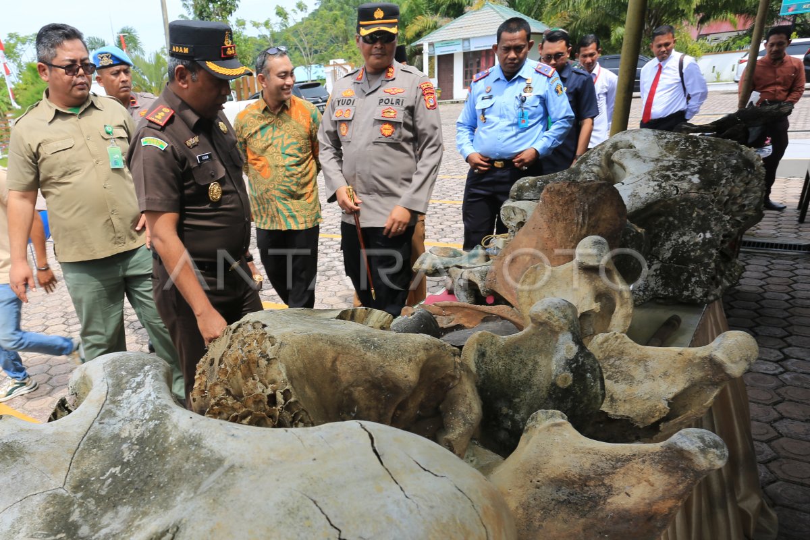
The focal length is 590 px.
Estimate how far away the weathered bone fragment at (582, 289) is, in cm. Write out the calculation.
Edge pixels: (522, 314), (616, 267)
Physical span ≈ 27.0 cm
Span in pixels = √((616 - 522)² + (314 - 267)²) = 105 px
Depth = focal length × physical span / span in pixels = 590 × 27.0 / 105 = 151.7 cm
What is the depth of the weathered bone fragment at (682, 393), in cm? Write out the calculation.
Edge pixels: (588, 348), (758, 346)
Physical span ≈ 36.1 cm
Span in pixels = √((758 - 588)² + (348 - 346)²) = 170 px
Depth = focal length × physical span / span in pixels = 590 × 36.1 / 170 = 125.3 cm
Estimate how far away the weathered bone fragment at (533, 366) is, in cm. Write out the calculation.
Edge pixels: (538, 301), (582, 431)
Physical span ≈ 27.4 cm
Span in pixels = √((582 - 538)² + (431 - 301)²) = 137 px
Depth = focal length × physical span / span in pixels = 590 × 27.4 / 137 = 118.0 cm
